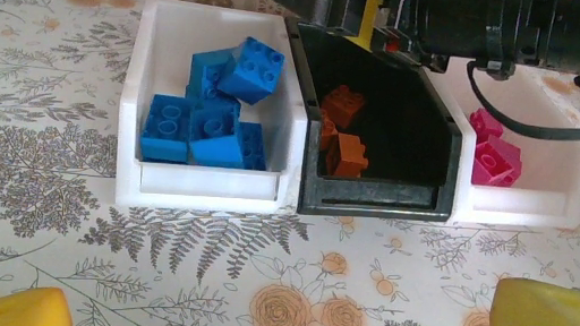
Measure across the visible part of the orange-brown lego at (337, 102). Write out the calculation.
Physical size ~ 3.2 cm
Edge pixels: (327, 95), (355, 115)
Size in pixels = sqrt((355 - 327)**2 + (115 - 95)**2) = 34 px
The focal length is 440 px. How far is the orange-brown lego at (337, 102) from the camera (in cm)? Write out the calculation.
Depth = focal length * physical size / size in pixels = 440 * 3.2 / 34 = 41.4 cm
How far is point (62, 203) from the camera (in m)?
0.303
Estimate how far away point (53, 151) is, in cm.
33.2
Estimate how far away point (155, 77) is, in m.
0.401
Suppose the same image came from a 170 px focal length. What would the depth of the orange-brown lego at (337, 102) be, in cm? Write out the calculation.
Depth = focal length * physical size / size in pixels = 170 * 3.2 / 34 = 16.0 cm
